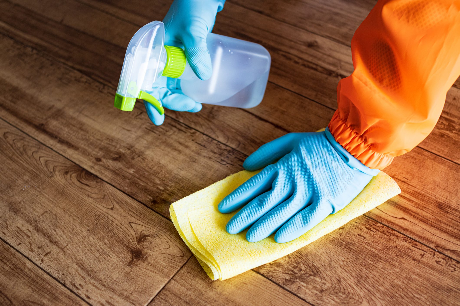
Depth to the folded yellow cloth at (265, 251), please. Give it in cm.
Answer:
about 56.0 cm
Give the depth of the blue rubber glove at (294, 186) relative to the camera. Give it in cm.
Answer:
about 59.1 cm
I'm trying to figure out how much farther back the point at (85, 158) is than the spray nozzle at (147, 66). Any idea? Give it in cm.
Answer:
about 11.3 cm
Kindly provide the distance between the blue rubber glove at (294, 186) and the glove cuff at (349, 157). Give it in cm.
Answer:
about 8.0 cm
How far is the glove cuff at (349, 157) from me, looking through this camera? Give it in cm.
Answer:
about 60.2 cm
